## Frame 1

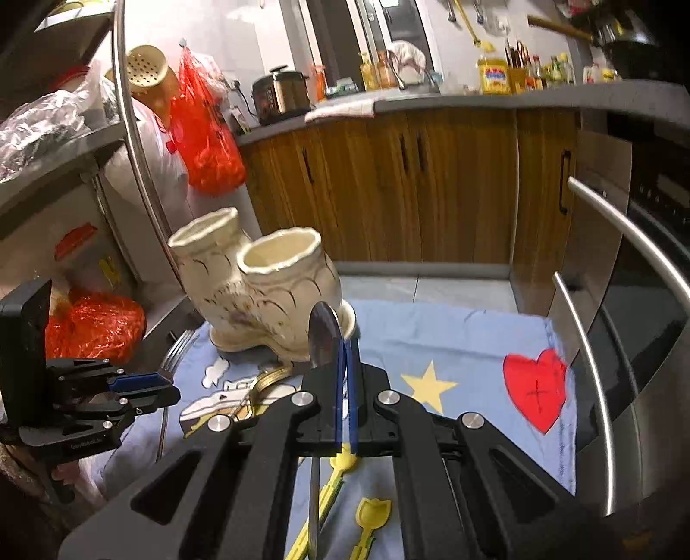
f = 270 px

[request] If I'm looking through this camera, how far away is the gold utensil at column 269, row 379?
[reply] about 24.6 cm
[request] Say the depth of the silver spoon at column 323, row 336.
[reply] about 13.2 cm
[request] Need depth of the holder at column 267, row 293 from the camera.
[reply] about 21.5 cm
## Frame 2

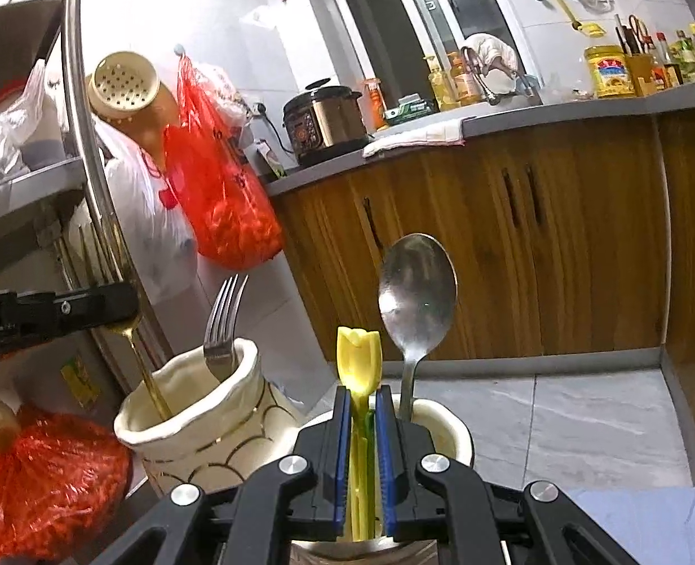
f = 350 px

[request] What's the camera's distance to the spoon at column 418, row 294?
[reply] about 13.9 cm
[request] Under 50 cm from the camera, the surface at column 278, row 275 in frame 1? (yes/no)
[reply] yes
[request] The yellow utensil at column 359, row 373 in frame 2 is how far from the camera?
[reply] about 12.9 cm
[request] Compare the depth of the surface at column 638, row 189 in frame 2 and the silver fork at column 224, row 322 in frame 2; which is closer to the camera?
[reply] the silver fork at column 224, row 322 in frame 2
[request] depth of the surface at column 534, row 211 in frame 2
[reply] about 77.7 cm
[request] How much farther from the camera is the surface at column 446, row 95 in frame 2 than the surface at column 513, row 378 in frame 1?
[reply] 105.7 cm
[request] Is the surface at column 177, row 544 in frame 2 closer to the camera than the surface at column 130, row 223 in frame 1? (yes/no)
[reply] yes
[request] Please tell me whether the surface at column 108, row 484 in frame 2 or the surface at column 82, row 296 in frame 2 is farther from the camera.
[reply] the surface at column 108, row 484 in frame 2
